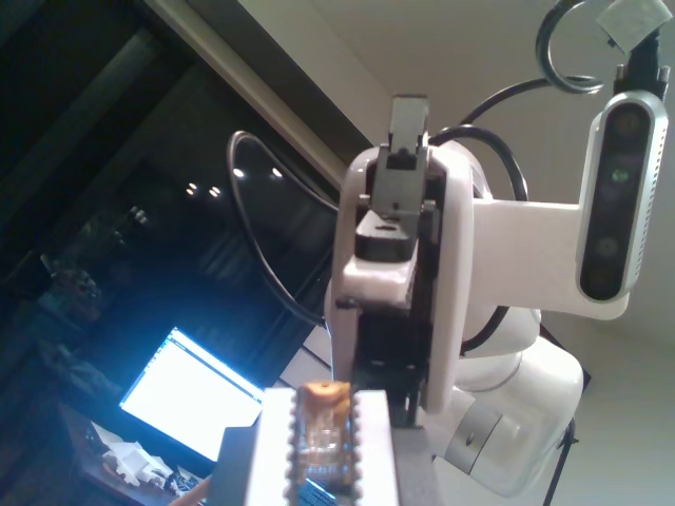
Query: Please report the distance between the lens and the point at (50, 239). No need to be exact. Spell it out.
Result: Two hundred twenty-one centimetres.
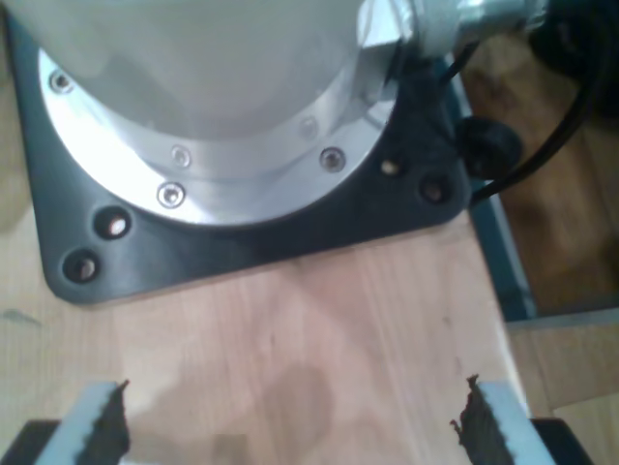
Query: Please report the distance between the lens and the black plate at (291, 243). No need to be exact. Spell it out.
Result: Twenty centimetres.
